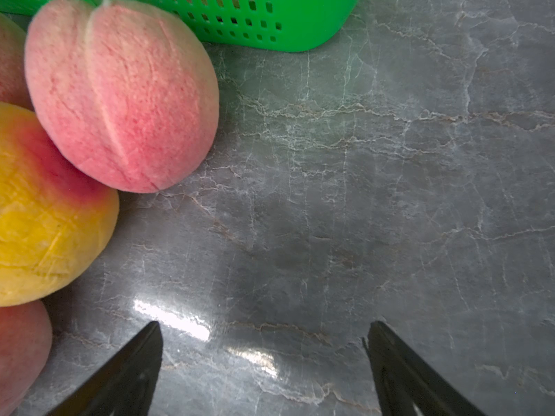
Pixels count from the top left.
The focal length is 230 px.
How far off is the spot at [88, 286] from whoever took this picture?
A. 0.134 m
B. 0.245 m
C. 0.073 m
A
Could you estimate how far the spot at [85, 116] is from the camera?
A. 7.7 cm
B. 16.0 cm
A
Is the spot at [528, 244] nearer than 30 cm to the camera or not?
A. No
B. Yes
B
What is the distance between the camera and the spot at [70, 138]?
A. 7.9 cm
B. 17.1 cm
A
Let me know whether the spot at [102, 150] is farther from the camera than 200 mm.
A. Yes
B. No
B
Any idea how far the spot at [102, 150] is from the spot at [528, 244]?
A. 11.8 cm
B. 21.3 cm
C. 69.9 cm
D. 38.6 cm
B
